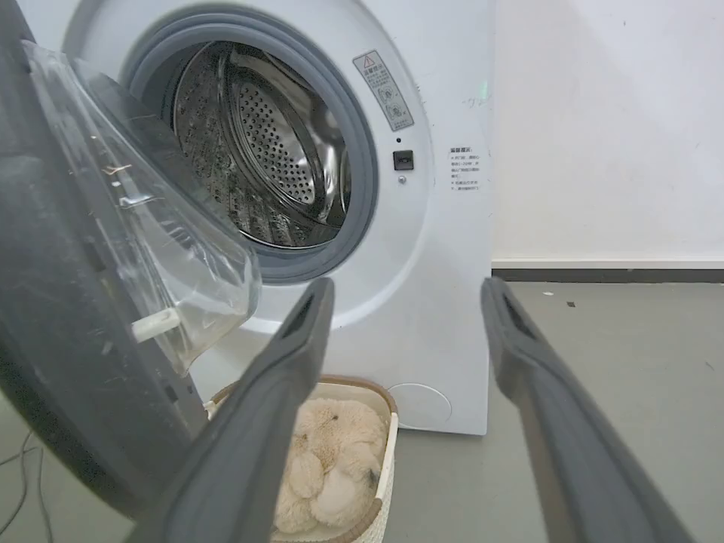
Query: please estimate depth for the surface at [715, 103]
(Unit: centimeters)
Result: 65.8 cm
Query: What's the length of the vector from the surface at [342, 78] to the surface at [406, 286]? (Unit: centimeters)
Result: 25.2 cm
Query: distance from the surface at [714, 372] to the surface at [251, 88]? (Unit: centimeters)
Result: 110.7 cm
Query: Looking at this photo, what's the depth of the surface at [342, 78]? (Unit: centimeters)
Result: 39.0 cm
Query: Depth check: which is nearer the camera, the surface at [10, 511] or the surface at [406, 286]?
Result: The surface at [406, 286]
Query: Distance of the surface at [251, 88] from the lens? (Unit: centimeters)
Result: 81.2 cm
